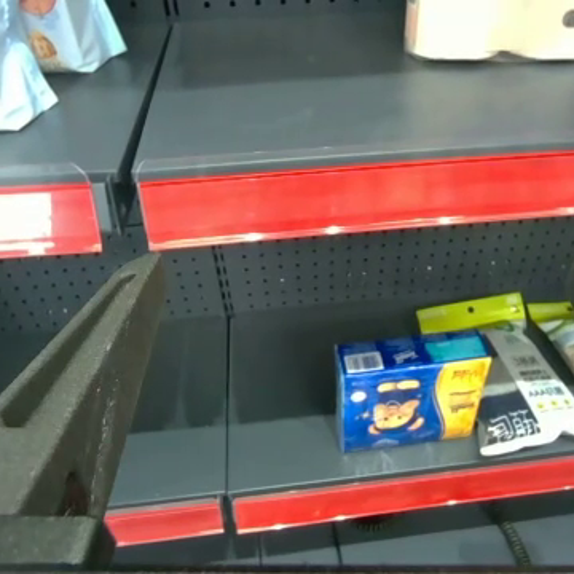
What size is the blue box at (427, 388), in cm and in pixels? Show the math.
Actual size ~ 16.3 cm
Edges: (338, 398), (484, 382)
Apparent size = sqrt((484 - 338)**2 + (398 - 382)**2) = 147 px
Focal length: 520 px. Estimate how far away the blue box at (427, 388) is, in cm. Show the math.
Distance = focal length * actual size / apparent size = 520 * 16.3 / 147 = 57.7 cm
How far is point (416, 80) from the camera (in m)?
0.399
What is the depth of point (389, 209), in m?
0.311
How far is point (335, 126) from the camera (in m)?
0.335
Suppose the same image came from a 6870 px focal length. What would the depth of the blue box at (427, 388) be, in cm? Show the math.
Distance = focal length * actual size / apparent size = 6870 * 16.3 / 147 = 761.8 cm
